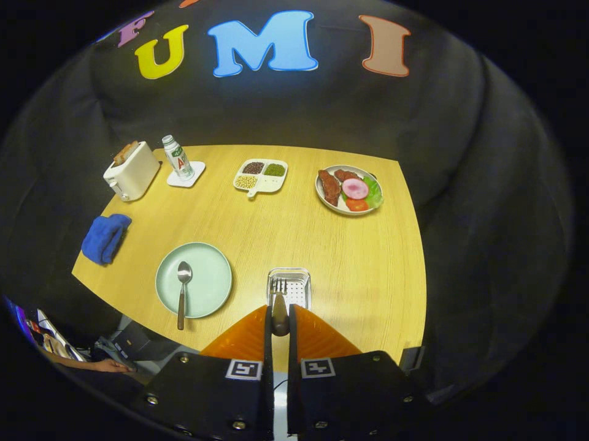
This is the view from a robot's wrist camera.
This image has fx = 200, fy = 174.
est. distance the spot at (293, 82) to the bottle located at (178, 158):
46.8 cm
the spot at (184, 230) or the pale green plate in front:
The pale green plate
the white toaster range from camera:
51.1 cm
